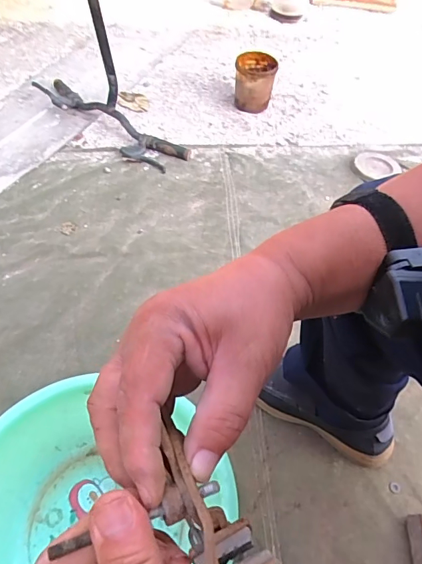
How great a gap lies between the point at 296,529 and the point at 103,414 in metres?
0.548

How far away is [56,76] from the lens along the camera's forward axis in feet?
4.284

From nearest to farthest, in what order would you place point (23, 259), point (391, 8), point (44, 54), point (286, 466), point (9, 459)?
point (9, 459) < point (286, 466) < point (23, 259) < point (44, 54) < point (391, 8)

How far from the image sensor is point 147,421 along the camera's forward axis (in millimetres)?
191

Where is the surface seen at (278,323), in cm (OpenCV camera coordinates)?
(3.5, 2.2, 22.7)

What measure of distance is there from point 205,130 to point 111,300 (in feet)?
2.014

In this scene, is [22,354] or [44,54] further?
[44,54]

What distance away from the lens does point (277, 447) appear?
697 millimetres

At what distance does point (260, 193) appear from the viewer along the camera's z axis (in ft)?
3.490

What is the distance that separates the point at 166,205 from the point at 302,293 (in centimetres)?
81.1

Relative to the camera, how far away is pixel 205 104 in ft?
4.242

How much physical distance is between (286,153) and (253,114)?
0.202 metres

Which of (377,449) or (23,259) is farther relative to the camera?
(23,259)

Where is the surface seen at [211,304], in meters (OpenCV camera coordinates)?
(0.000, 0.011, 0.217)

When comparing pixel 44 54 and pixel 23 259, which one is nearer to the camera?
pixel 23 259

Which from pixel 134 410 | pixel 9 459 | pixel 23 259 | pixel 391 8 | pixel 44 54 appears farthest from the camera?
pixel 391 8

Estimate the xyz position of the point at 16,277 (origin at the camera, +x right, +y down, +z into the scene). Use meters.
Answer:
(-0.385, -0.009, 0.862)

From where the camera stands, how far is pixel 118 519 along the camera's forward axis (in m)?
0.172

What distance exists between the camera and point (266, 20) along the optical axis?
1.589 metres

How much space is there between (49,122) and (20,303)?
0.600 m

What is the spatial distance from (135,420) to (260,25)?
1689 millimetres

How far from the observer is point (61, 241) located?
91.1 cm

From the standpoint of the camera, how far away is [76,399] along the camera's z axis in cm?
63.4
